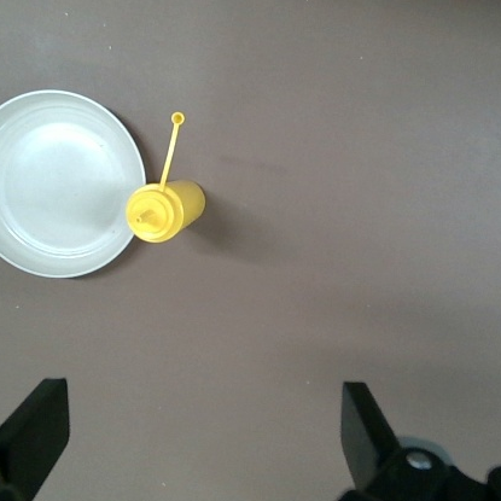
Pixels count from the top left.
1. Are my finger tips less than 20 in off from the yellow squeeze bottle at pixel (165,207)?
(A) Yes (B) No
A
